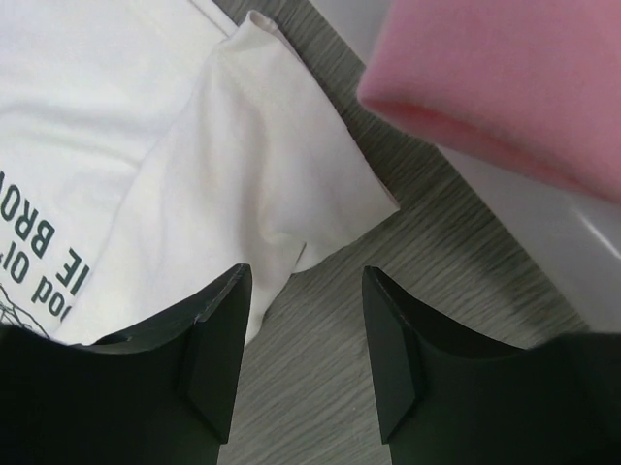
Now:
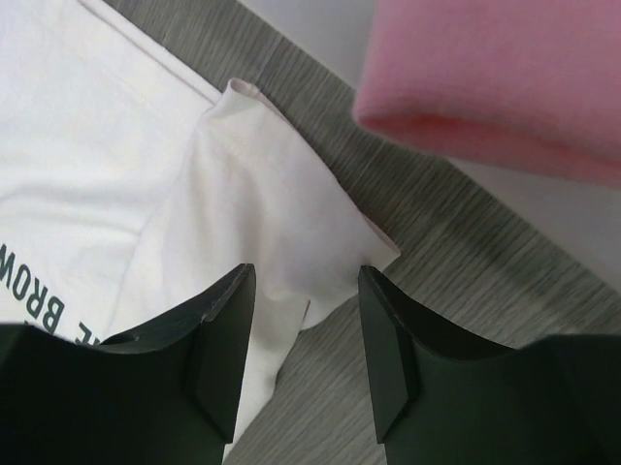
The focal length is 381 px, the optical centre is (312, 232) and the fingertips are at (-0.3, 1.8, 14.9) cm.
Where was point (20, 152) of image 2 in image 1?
[17, 65]
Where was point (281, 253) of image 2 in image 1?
[283, 195]
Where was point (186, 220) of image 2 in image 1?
[190, 153]
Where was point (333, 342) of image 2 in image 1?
[322, 288]
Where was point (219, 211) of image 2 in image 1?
[224, 148]
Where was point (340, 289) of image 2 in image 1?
[338, 236]
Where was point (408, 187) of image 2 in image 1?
[414, 144]
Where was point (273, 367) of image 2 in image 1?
[262, 306]
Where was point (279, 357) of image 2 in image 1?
[269, 297]
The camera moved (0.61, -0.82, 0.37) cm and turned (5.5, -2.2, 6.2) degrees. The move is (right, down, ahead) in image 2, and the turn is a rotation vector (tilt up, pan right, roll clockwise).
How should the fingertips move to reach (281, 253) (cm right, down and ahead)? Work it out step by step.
In image 1: (283, 195)
Lens distortion: small
Without the rotation = (283, 195) rotated by (-5.5, 2.2, -6.2) degrees = (296, 234)
Disparity in y = 234 - 253 = -19 px
Pixels from centre = 234 - 232 = 2 px
Depth = (focal length × move down - pixels from centre × move ahead) / disparity = (381 × (-0.82) - 2 × 0.37) / (-19) = (-312.42 - 0.74) / (-19) = -313.16 / (-19) = 16.5 cm
Right of the camera = (x - centre x) × depth / focal length = (281 - 312) × 16.5 / 381 = -1.3 cm
Down from the camera = (y - centre y) × depth / focal length = (253 - 232) × 16.5 / 381 = 0.9 cm
Offset = (right, down, depth) - fingertips = (-1.3, 0.9, 16.5) - (-0.3, 1.8, 14.9) = (-1.0, -0.9, 1.6) cm
Between the fingers? no
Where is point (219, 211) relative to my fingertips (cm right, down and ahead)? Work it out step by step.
In image 1: (224, 148)
Lens distortion: small
Without the rotation = (224, 148) rotated by (-5.5, 2.2, -6.2) degrees = (234, 195)
Disparity in y = 195 - 211 = -16 px
Pixels from centre = 195 - 232 = -37 px
Depth = (focal length × move down - pixels from centre × move ahead) / disparity = (381 × (-0.82) - (-37) × 0.37) / (-16) = (-312.42 - (-13.69)) / (-16) = -298.73 / (-16) = 18.7 cm
Right of the camera = (x - centre x) × depth / focal length = (219 - 312) × 18.7 / 381 = -4.6 cm
Down from the camera = (y - centre y) × depth / focal length = (211 - 232) × 18.7 / 381 = -1.0 cm
Offset = (right, down, depth) - fingertips = (-4.6, -1.0, 18.7) - (-0.3, 1.8, 14.9) = (-4.3, -2.8, 3.8) cm
Between the fingers? no
